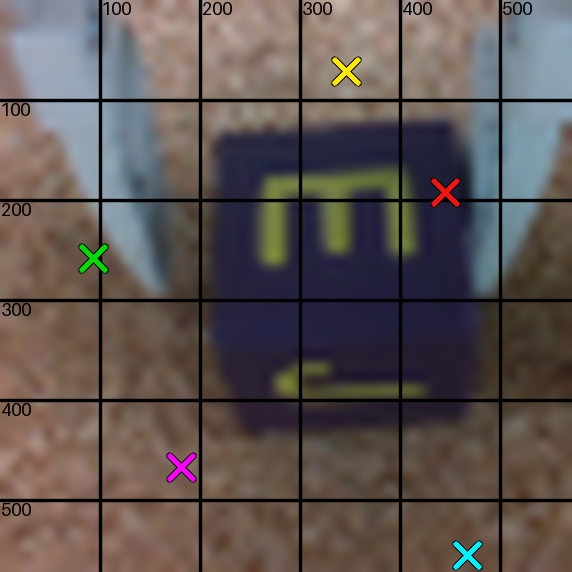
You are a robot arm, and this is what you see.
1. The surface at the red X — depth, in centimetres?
15 centimetres
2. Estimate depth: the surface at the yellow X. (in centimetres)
19 centimetres
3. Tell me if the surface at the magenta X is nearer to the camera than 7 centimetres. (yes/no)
No
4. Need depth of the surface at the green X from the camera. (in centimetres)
18 centimetres
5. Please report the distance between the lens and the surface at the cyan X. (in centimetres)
15 centimetres
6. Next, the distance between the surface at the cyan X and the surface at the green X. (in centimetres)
7 centimetres
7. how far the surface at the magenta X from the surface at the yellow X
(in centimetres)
7 centimetres
